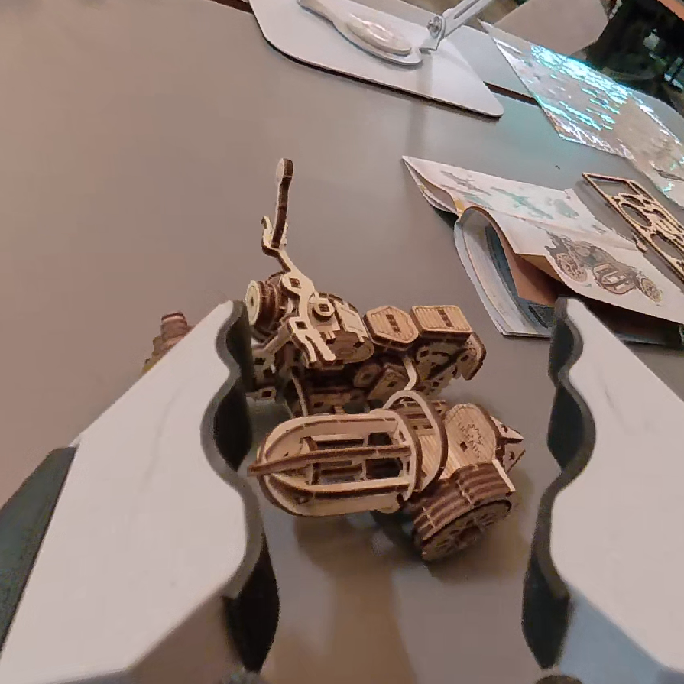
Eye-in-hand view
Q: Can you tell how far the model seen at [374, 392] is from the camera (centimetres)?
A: about 22.4 cm
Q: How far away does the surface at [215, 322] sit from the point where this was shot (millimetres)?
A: about 124 mm
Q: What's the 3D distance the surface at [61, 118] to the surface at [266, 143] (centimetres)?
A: about 10.6 cm
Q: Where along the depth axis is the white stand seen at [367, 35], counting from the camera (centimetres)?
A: about 52.8 cm
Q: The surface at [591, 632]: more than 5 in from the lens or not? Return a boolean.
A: false
